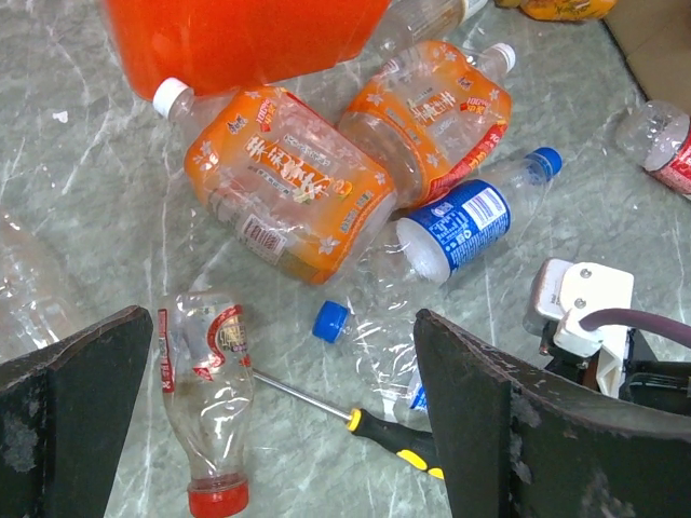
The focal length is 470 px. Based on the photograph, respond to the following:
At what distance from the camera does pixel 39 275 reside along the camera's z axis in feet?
1.057

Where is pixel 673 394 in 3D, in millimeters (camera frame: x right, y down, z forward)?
(179, 75, 272)

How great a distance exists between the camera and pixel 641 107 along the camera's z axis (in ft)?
1.701

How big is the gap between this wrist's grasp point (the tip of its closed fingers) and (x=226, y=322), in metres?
0.167

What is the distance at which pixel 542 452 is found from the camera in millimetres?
74

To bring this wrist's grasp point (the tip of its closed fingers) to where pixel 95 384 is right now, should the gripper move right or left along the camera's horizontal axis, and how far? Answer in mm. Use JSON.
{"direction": "left", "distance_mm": 38}

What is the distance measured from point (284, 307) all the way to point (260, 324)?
24mm

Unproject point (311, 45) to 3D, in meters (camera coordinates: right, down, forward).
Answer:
(-0.030, -0.186, 0.404)

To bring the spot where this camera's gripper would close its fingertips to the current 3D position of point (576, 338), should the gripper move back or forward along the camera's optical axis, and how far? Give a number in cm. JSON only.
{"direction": "forward", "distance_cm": 10.3}

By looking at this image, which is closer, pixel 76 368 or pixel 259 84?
pixel 76 368

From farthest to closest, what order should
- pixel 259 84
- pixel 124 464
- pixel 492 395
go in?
pixel 259 84 > pixel 124 464 > pixel 492 395

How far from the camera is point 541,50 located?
54.6 centimetres

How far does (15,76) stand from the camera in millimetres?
360

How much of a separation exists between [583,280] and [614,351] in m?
0.043

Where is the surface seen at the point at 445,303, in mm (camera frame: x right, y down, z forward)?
(86, 40, 420)

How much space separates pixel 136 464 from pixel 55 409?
0.269 metres

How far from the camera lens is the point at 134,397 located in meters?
0.130

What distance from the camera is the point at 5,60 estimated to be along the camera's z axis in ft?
1.184

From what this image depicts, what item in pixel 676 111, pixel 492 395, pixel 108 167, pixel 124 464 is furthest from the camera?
pixel 676 111

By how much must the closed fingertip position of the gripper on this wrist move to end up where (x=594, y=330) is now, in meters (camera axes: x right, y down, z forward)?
(0.148, 0.019, 0.104)

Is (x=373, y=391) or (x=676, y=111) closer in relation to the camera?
(x=373, y=391)

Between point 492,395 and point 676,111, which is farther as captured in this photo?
point 676,111

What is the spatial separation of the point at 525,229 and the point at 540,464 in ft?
1.389

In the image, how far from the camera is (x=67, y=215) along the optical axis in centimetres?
34.3

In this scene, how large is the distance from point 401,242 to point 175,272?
193 millimetres

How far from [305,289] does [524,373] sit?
0.979 ft

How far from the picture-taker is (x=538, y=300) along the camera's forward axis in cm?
25.8
